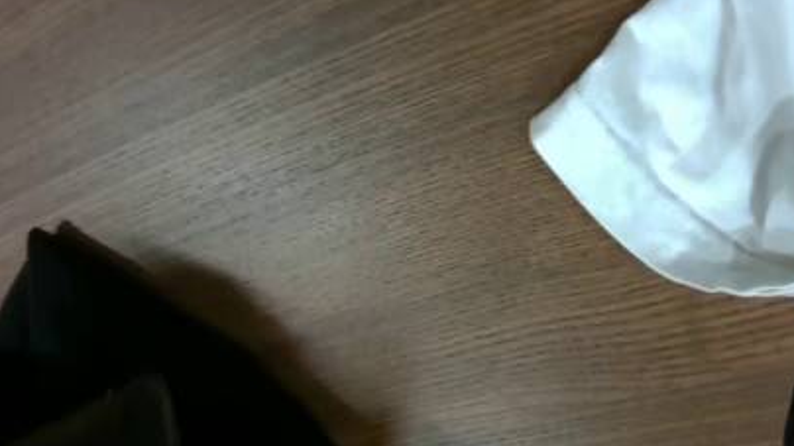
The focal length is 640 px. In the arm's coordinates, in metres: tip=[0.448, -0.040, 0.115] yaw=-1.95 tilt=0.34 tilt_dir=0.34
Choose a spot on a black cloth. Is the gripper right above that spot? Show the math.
Black cloth: at (89, 333)
Spot straight below the gripper: (580, 214)
Error right in the image ~ -0.191 m
Error up in the image ~ -0.056 m
Image right, in the arm's axes = (cos(yaw), sin(yaw)) = (cos(-1.95), sin(-1.95)) = (-0.370, -0.929)
Image up, in the arm's axes = (-sin(yaw), cos(yaw)) = (0.929, -0.370)
Move = error right * image right + error up * image up = -0.191 * (-0.370, -0.929) + (-0.056) * (0.929, -0.370) = (0.019, 0.198) m
Target = tip + move = (0.448, -0.040) + (0.019, 0.198) = (0.467, 0.158) m
Distance to move = sqrt(0.019**2 + 0.198**2) = 0.199 m
Lined up (within 0.02 m)? 0.199 >= 0.02, so no
